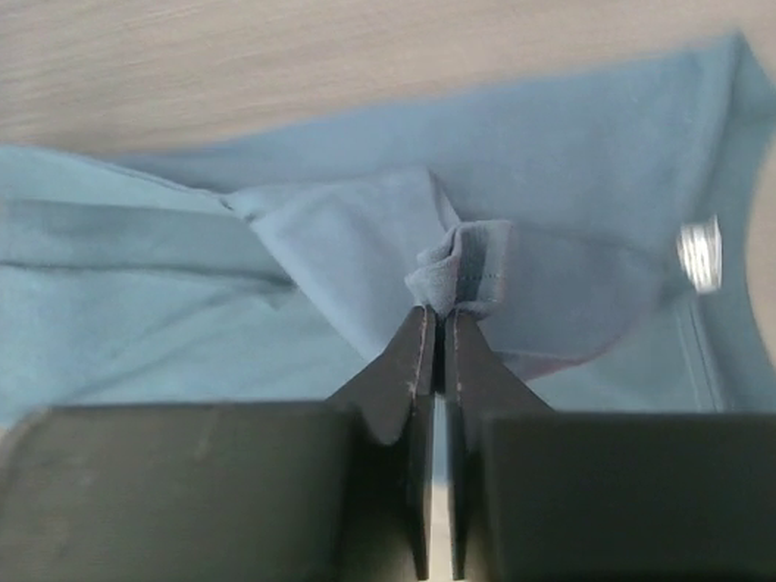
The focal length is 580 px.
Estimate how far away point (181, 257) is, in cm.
42.6
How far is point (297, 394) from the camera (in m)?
0.36
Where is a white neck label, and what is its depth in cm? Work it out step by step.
Pixel: (698, 256)
Edge pixels: (699, 224), (699, 293)
Apparent span = 293 − 224 = 69 px
Physical span ≈ 3.3 cm
Distance = focal length × physical span / apparent span = 580 × 3.3 / 69 = 27.7 cm
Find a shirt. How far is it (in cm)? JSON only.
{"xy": [568, 182], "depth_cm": 30.9}
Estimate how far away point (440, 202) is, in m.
0.32
